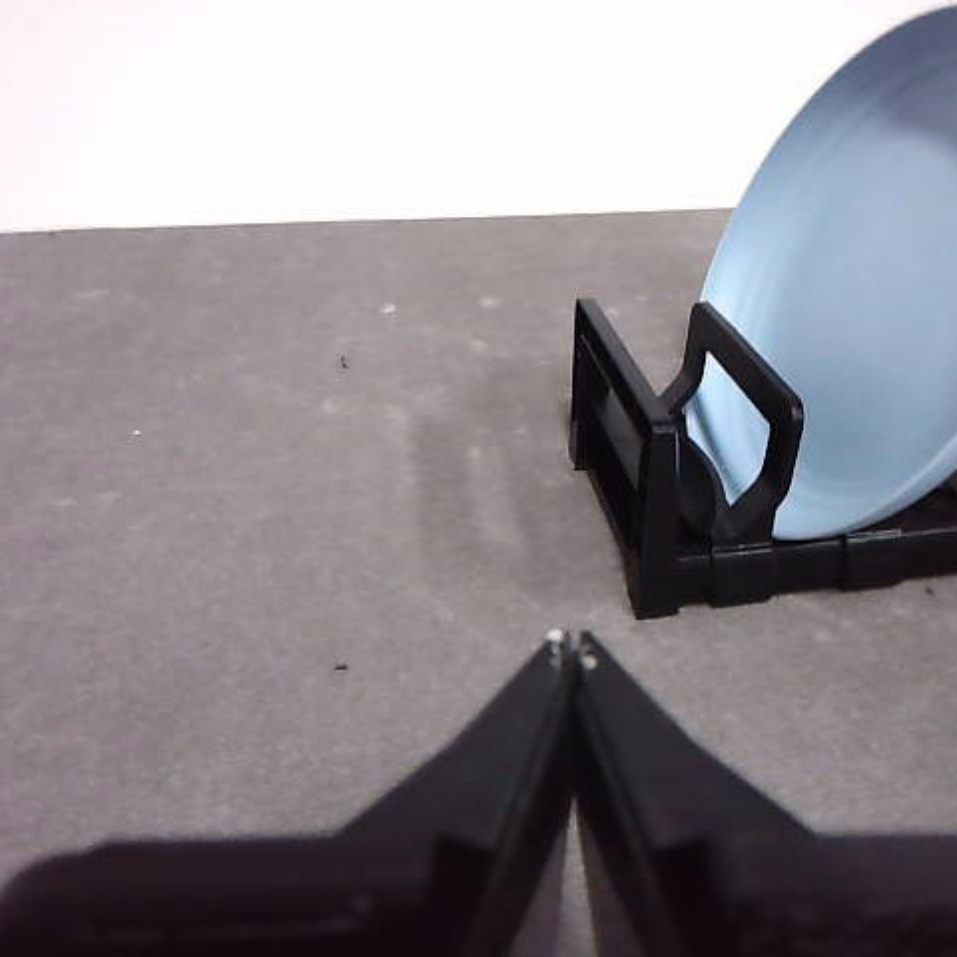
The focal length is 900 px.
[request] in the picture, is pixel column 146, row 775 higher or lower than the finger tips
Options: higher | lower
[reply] lower
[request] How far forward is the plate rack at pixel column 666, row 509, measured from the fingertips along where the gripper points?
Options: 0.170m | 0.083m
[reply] 0.170m
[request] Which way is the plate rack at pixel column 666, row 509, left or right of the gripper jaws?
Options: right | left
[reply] right
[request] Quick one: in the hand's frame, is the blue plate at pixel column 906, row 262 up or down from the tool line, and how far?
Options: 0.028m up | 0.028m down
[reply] 0.028m up
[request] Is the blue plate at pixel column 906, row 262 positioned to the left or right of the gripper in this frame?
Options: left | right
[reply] right
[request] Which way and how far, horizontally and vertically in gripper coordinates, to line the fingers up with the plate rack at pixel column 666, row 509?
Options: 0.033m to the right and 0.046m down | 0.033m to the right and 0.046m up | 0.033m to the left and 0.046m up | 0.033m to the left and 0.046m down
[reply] 0.033m to the right and 0.046m down
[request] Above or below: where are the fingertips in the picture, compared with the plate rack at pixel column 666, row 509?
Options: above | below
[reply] below
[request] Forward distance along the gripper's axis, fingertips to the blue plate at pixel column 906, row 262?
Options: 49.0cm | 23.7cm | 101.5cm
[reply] 23.7cm
